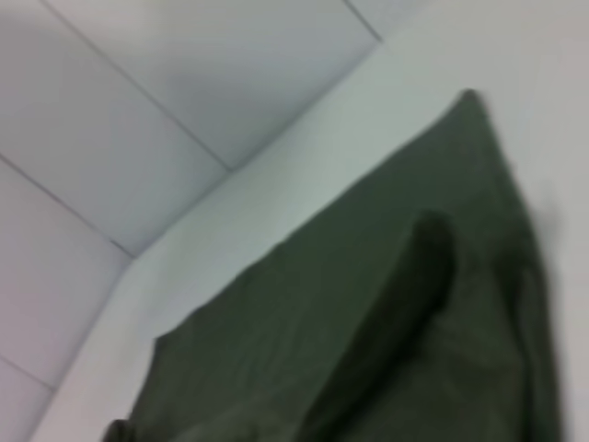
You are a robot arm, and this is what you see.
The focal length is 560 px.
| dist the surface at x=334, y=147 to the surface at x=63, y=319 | 0.737 m. |
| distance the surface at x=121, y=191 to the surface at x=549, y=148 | 1.016 m. |
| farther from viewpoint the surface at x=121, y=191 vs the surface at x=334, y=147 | The surface at x=121, y=191. |
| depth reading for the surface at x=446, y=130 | 0.557 m. |
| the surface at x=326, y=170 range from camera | 0.749 m. |
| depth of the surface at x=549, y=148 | 0.416 m. |
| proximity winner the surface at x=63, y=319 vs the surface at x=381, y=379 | The surface at x=381, y=379. |
